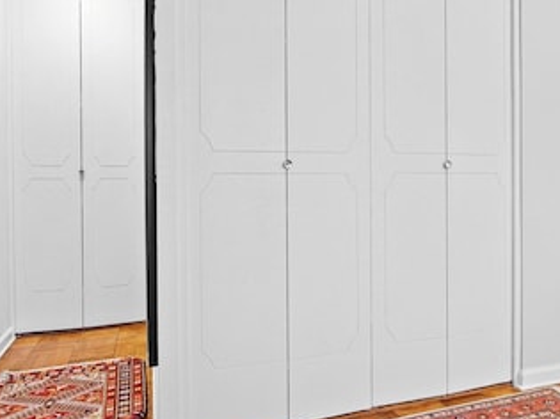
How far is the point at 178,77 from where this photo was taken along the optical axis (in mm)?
2277

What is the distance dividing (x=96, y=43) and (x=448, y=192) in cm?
296

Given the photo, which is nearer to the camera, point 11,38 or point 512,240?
point 512,240

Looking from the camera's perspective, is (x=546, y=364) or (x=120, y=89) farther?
(x=120, y=89)

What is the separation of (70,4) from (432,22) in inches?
111

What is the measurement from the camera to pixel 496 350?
276cm

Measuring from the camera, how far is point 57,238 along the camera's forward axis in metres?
4.33

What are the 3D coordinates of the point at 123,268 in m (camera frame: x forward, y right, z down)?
(4.48, -1.13, 0.44)

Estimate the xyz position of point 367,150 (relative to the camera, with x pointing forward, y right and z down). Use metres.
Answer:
(2.53, 0.40, -0.27)

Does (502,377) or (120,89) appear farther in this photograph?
(120,89)

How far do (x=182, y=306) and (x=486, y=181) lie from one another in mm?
1550

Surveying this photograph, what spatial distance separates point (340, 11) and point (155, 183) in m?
1.09

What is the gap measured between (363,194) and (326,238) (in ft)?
0.88

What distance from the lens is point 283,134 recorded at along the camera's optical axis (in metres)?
2.42

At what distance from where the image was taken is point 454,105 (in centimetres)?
265

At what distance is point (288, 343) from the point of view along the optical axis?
8.03ft

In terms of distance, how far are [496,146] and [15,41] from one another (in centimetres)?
336

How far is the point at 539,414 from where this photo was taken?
7.80 ft

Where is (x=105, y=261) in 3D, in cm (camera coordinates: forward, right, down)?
(445, -125, 38)

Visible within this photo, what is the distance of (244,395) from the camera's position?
2398 millimetres

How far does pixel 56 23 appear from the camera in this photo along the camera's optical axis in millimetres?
4270
